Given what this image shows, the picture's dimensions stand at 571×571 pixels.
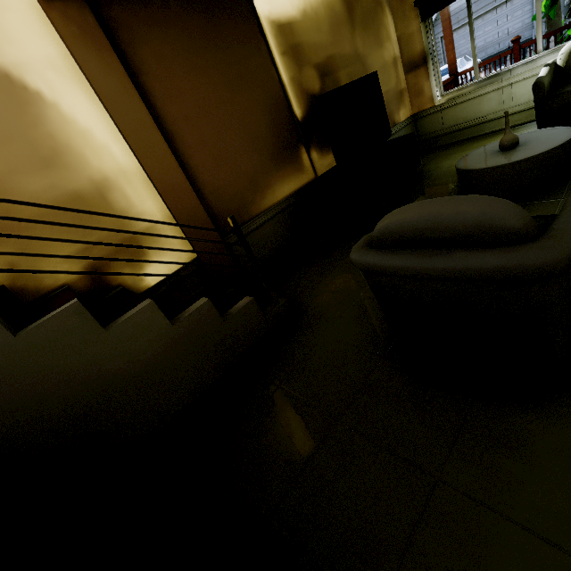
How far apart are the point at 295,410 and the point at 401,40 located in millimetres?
5980

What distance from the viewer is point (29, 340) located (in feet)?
4.50

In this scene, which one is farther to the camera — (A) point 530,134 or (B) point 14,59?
(A) point 530,134

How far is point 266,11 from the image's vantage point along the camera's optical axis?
3.16 meters

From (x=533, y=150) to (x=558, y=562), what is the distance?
2871 millimetres

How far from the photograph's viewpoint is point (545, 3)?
4422 mm

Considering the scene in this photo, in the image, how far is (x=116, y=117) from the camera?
2.32 metres

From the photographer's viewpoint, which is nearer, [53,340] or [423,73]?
[53,340]

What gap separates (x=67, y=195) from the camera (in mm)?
2201

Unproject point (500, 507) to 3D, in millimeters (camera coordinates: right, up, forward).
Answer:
(733, -754, 971)

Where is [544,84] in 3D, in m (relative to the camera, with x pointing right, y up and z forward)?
(2.88, 2.24, 3.17)

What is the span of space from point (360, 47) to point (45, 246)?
480cm

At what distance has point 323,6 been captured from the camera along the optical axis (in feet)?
12.1

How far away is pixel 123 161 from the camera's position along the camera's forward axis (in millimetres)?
2418

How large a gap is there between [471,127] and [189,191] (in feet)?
15.9

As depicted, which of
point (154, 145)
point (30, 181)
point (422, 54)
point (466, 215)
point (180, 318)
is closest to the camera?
point (466, 215)

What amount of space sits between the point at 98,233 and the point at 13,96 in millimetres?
1011

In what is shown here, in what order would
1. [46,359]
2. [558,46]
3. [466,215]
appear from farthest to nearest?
1. [558,46]
2. [46,359]
3. [466,215]

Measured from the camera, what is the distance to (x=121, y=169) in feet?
7.92

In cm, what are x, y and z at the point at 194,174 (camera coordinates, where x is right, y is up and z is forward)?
(-90, 109, 280)

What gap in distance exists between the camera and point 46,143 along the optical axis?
6.89 feet

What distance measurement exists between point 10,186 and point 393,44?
5633mm

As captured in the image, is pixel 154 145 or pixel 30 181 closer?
pixel 30 181
